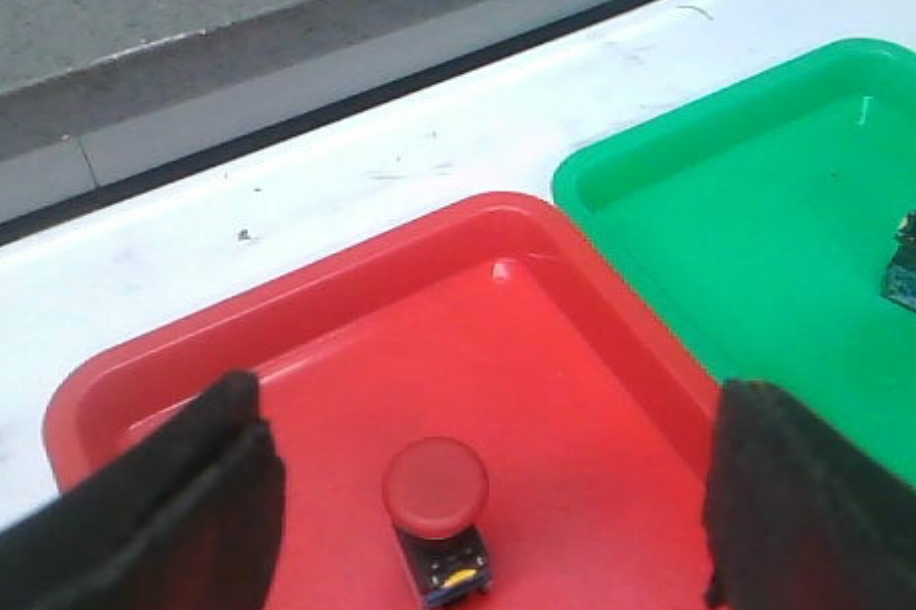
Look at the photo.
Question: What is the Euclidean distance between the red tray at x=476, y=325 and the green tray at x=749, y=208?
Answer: About 17.4 centimeters.

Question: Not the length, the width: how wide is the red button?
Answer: About 3.6 centimeters.

